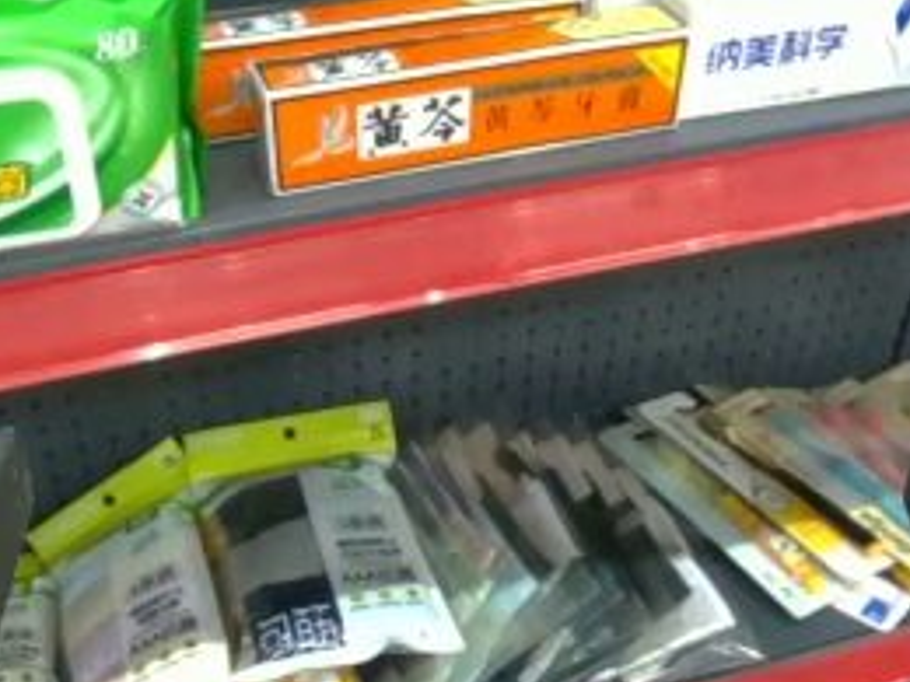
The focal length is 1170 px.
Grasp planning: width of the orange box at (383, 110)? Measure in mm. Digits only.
46

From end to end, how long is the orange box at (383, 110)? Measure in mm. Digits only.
177

